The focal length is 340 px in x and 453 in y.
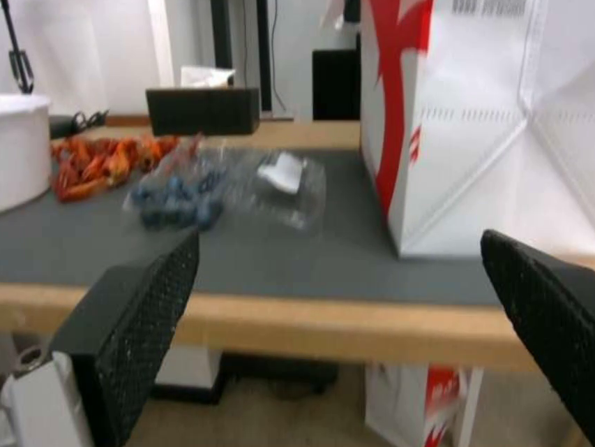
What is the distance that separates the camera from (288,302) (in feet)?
0.860

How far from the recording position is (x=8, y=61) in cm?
93.8

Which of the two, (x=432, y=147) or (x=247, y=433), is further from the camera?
(x=247, y=433)

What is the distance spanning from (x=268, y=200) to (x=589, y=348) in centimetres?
37.7

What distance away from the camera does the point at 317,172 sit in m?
0.511

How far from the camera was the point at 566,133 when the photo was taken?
0.264 meters

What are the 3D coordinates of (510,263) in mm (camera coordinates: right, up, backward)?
(66, -9, -101)

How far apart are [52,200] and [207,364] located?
2.697 feet

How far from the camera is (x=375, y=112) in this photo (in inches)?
14.48

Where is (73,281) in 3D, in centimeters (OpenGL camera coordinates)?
(-19.5, -3.8, -30.1)

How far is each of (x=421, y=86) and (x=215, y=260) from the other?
0.213 m

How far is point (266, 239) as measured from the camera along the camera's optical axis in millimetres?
349

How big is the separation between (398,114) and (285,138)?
1.492 ft

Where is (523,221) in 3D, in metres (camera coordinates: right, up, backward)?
(0.199, 0.002, -0.285)

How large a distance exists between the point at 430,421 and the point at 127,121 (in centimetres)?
105.0

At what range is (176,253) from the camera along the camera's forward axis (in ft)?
0.343

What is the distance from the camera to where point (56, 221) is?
406 mm

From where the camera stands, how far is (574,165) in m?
0.270

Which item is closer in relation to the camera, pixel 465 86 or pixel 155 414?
pixel 465 86

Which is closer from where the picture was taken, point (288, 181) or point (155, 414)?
point (288, 181)

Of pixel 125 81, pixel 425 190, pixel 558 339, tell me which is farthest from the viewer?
pixel 125 81

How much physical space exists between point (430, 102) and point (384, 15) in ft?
0.307

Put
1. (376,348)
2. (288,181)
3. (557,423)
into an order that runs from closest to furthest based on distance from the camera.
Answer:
1. (376,348)
2. (288,181)
3. (557,423)
